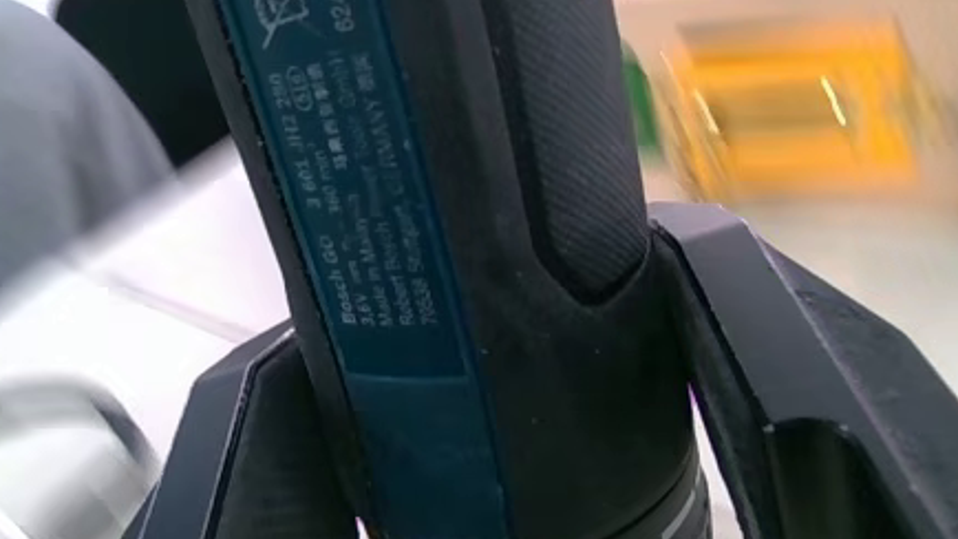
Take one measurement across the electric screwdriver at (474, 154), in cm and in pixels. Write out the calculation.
True size ≈ 3.1 cm
Edges: (258, 199), (629, 122)
Apparent size = √((629 - 258)² + (199 - 122)²) = 379 px
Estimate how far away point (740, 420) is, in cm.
6.1
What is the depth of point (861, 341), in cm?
6.3
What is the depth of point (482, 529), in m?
0.076
